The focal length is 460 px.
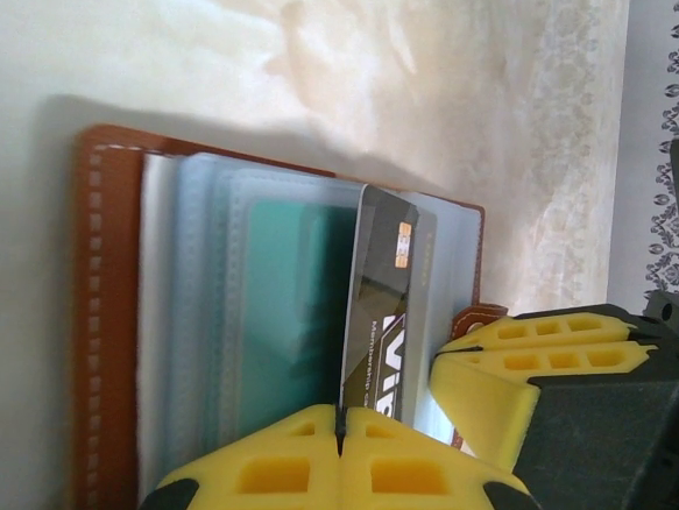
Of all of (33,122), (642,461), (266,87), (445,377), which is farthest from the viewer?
(445,377)

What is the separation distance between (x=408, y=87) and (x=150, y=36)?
85 millimetres

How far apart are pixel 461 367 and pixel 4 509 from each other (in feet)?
0.383

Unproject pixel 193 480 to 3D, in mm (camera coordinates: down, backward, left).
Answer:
(31, -62, 20)

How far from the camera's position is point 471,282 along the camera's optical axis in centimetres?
18.4

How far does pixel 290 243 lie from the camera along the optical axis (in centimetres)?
9.0

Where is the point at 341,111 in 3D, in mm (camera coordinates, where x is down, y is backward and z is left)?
(-36, -117, -1)

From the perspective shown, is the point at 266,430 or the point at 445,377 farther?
the point at 445,377

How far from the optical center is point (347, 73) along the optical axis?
4.60 inches

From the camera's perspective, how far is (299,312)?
0.094 metres

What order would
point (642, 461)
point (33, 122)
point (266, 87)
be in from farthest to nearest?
point (642, 461) → point (266, 87) → point (33, 122)

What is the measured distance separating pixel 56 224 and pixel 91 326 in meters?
0.016

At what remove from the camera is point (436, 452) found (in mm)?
71

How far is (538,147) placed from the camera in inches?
10.17

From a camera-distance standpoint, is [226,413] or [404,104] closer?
[226,413]

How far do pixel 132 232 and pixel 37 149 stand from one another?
0.017m

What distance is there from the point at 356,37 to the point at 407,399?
10.0 cm

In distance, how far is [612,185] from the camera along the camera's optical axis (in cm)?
49.7

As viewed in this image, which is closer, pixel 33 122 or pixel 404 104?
pixel 33 122

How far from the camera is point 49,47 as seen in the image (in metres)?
0.064

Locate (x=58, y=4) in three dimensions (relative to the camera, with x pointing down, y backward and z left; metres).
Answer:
(-0.035, -0.064, 0.039)

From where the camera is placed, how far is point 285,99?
10.1 cm
